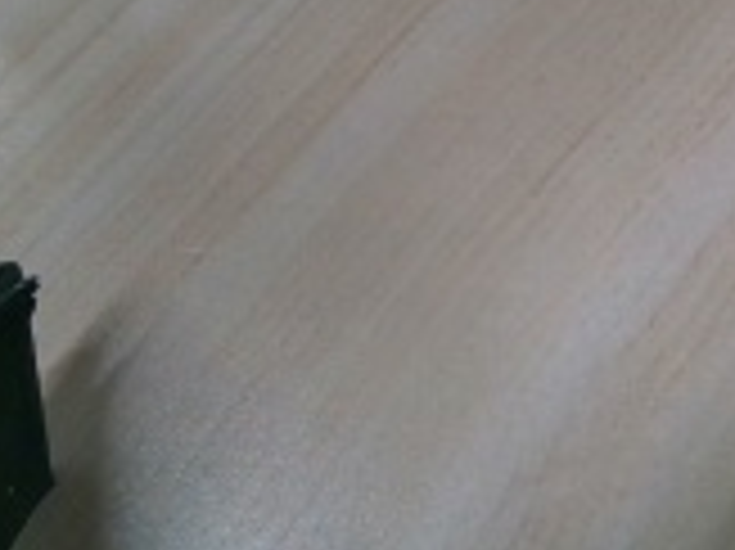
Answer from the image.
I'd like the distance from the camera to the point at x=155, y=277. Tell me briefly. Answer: Roughly 0.11 meters from the viewpoint.
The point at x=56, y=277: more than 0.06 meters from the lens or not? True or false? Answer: True.
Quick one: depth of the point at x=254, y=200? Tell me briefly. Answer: Around 0.11 meters.
